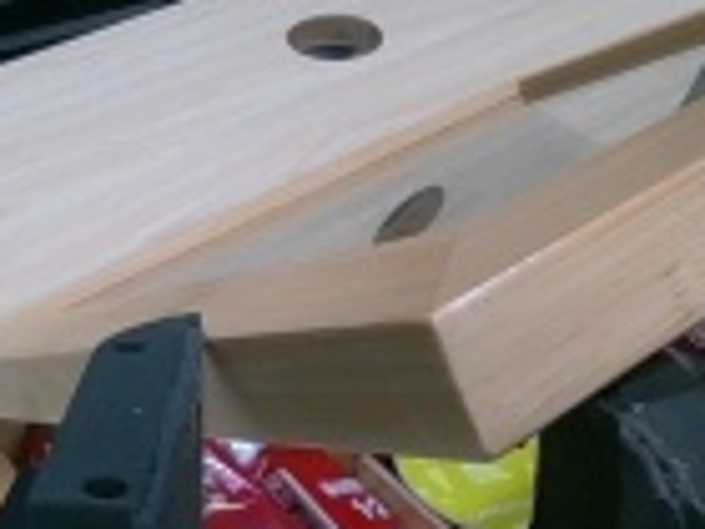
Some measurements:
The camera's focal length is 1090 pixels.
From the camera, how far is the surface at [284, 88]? 541 millimetres.
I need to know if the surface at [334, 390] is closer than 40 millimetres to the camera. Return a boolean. False
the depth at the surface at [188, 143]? 500 millimetres.
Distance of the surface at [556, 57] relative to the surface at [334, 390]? 493 millimetres.
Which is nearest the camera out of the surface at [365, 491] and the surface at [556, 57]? The surface at [365, 491].
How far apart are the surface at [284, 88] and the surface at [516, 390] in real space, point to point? 462 millimetres.
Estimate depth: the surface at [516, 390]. 92 millimetres.
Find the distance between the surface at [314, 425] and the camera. 112 millimetres.
